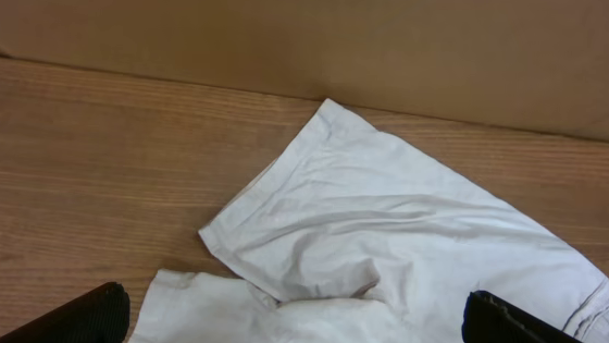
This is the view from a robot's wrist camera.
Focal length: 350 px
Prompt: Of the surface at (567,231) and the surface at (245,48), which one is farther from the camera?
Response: the surface at (567,231)

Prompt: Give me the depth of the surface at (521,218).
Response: around 480 millimetres

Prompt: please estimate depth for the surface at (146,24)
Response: around 384 millimetres

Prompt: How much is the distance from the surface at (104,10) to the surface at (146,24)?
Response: around 41 millimetres

